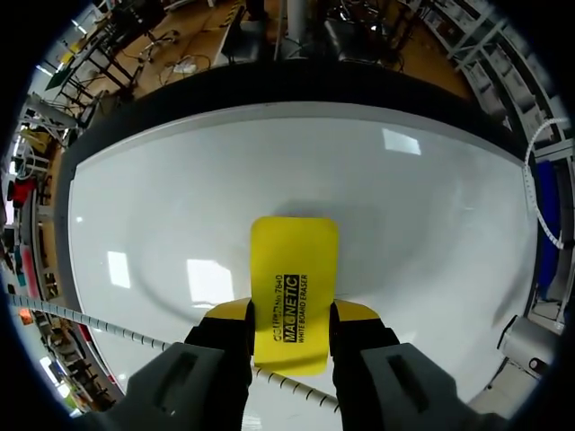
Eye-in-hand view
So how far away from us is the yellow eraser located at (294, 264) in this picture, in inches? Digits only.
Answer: 3.7
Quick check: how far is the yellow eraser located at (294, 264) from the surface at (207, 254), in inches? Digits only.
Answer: 2.9
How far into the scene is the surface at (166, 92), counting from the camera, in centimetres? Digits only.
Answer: 13.8
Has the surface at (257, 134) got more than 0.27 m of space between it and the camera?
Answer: Nope.
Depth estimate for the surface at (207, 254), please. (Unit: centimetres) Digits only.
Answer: 13.0
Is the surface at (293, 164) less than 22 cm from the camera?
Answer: Yep.
